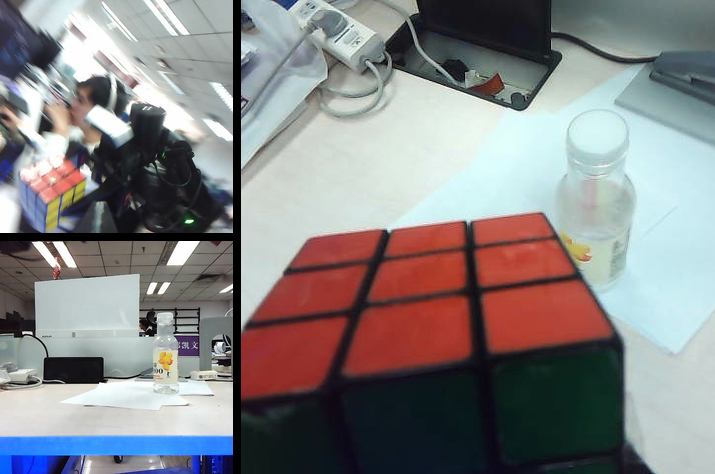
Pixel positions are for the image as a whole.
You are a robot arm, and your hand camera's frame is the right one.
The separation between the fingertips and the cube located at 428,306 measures 3 centimeters.
